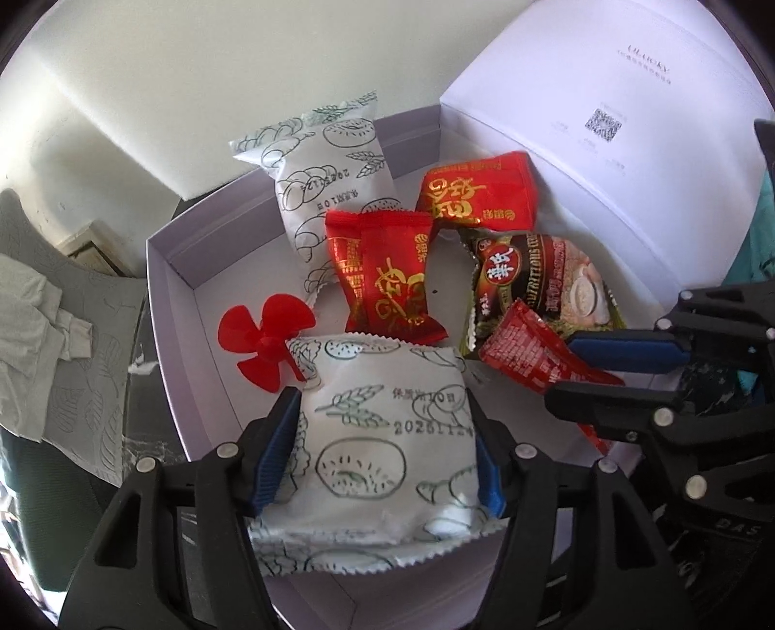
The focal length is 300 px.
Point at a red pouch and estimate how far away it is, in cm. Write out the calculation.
Location: (378, 250)
Edge pixels: (340, 282), (424, 271)
Apparent size = √((424 − 340)² + (282 − 271)²) = 85 px
Physical size ≈ 3.9 cm
Depth = focal length × physical size ÷ apparent size = 300 × 3.9 ÷ 85 = 13.8 cm
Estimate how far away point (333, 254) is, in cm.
13.7
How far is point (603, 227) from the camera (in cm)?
12.8
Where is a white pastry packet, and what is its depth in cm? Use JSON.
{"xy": [324, 158], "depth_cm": 12.8}
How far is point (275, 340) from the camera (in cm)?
12.5
